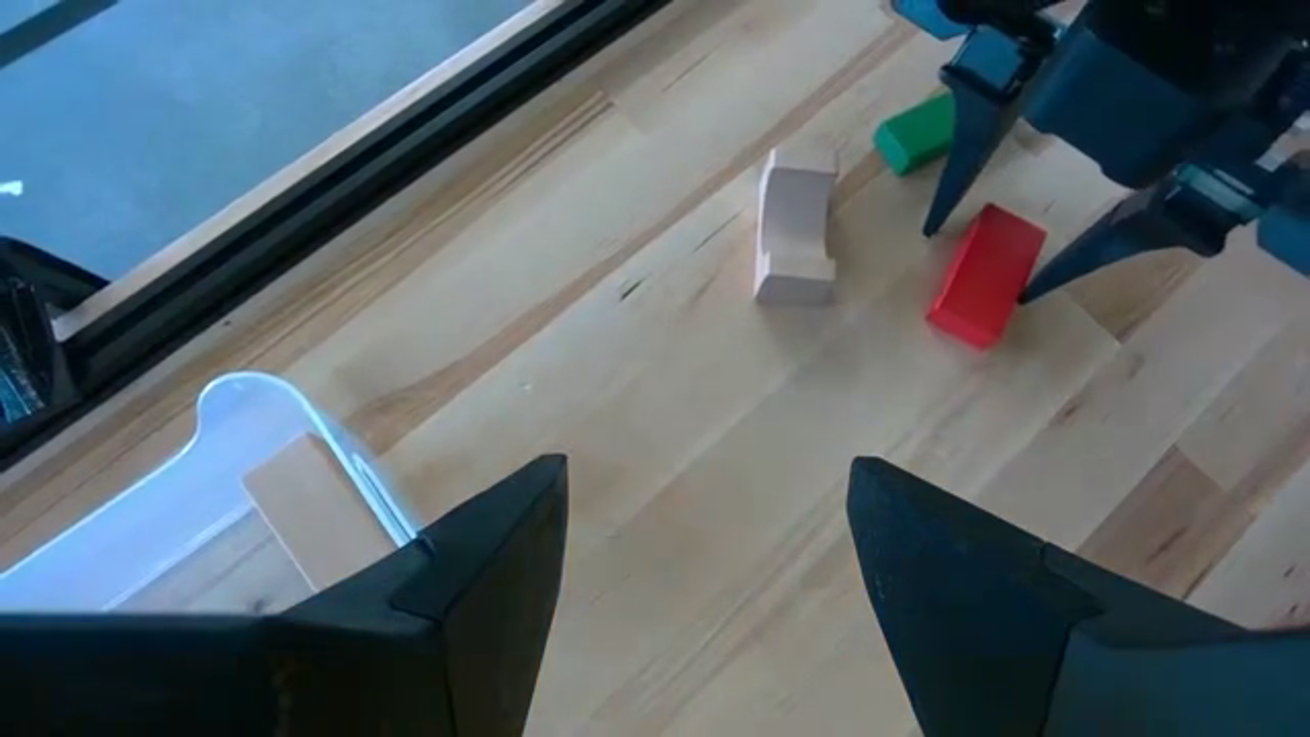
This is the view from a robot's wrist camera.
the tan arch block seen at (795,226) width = 0.03 metres
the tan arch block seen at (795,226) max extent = 0.07 metres
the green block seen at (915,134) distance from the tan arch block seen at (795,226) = 0.08 metres
